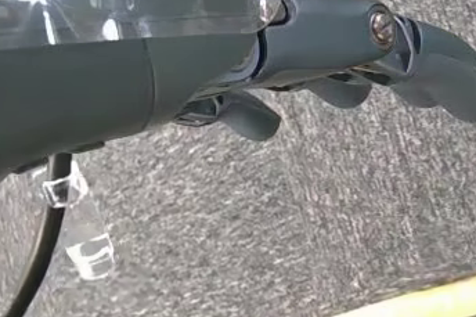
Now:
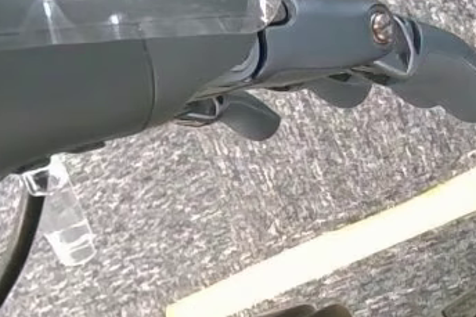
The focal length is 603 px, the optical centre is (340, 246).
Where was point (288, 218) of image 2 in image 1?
[372, 272]
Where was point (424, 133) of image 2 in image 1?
out of view
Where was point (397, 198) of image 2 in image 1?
out of view
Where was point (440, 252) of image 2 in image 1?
out of view
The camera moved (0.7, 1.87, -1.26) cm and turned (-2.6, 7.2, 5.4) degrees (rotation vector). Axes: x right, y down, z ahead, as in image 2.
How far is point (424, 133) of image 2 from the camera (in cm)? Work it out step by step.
In image 1: out of view, so can't triangulate
Depth by eye ≈ 36.7 cm
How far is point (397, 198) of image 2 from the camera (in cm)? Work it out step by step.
In image 1: out of view, so can't triangulate
Depth by eye ≈ 37.9 cm
